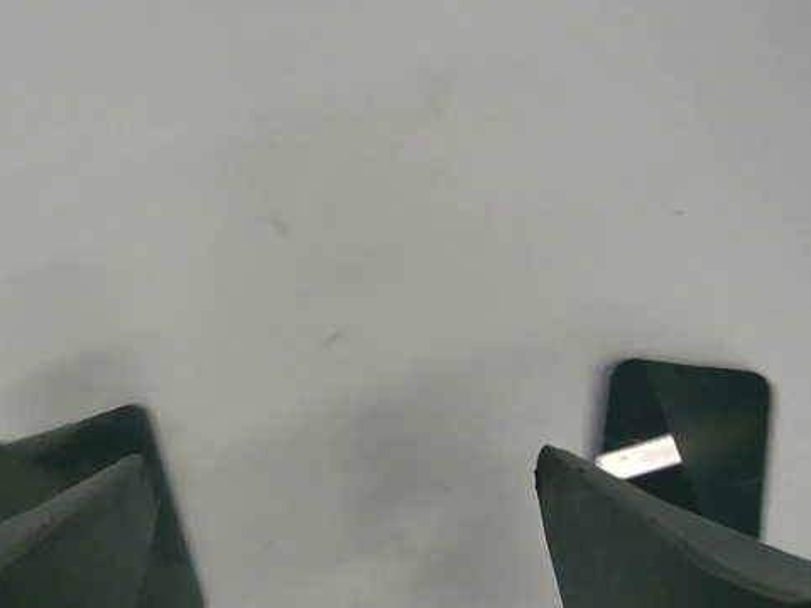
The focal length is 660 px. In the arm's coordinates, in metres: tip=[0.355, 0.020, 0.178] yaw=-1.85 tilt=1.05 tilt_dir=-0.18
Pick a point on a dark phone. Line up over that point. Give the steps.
Dark phone: pixel (688, 431)
Going straight down, the gripper lands at: (415, 480)
Error right in the picture ≈ 0.121 m
Error up in the picture ≈ 0.020 m
Picture right, in the arm's axes = (cos(yaw), sin(yaw)) = (cos(-1.85), sin(-1.85)) = (-0.276, -0.961)
Picture up, in the arm's axes = (-sin(yaw), cos(yaw)) = (0.961, -0.276)
Move = error right × picture right + error up × picture up = 0.121 × (-0.276, -0.961) + 0.020 × (0.961, -0.276) = (-0.014, -0.122) m
Goal = tip + move = (0.355, 0.020) + (-0.014, -0.122) = (0.341, -0.102) m
Length of the move = √((-0.014)² + (-0.122)²) = 0.123 m
Already lined up (within 0.02 m)? 0.123 ≥ 0.02, so no
